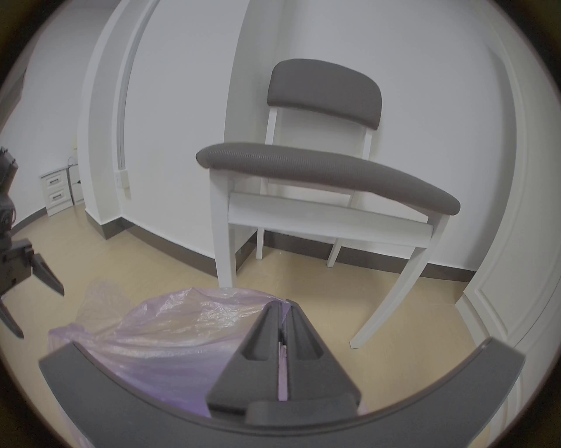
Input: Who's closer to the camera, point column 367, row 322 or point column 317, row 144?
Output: Point column 367, row 322
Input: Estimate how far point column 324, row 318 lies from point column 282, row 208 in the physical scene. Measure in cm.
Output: 43.1 cm
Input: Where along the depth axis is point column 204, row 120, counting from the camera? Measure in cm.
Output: 33.0 cm
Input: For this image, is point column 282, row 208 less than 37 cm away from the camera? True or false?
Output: True
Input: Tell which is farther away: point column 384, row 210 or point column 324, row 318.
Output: Point column 384, row 210
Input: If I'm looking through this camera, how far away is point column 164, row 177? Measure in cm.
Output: 43.4 cm
